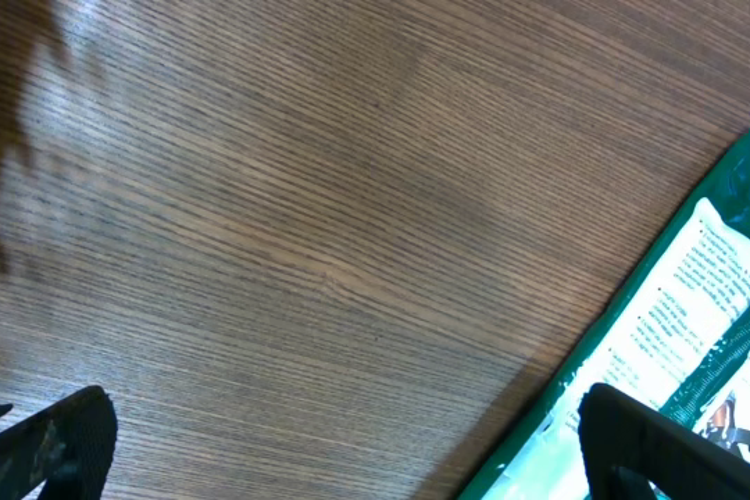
From the wrist camera view, how far is the pale green packet near (707, 268) from the fingertips? Measure in inches. Answer: It's 8 in.
